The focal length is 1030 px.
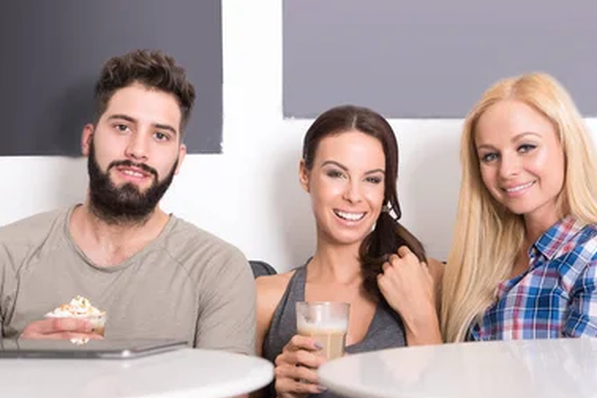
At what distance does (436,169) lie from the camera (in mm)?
2622

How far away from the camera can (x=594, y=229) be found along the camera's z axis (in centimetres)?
193

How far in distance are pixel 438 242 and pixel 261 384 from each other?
5.13 ft

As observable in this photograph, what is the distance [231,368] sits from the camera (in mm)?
1201

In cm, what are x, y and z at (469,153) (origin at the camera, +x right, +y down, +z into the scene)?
(37, -10, 219)

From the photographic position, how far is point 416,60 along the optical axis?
261 centimetres

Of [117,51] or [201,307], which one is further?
[117,51]

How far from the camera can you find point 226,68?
8.47 ft

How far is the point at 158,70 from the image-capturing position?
2.26 meters

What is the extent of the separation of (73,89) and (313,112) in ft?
1.94

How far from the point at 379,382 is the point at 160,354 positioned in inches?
15.8

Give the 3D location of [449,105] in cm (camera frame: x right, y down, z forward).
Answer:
(38, -24, 261)

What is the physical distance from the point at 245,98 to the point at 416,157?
1.49 feet

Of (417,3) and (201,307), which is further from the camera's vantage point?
(417,3)

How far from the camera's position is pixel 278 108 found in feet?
8.49

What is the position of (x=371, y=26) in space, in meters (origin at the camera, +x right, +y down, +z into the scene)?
(0.19, -0.44, 2.61)

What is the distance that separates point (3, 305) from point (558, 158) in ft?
3.84

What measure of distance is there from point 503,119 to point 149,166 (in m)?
0.75

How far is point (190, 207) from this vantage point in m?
2.57

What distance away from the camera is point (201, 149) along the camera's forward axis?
2572 millimetres
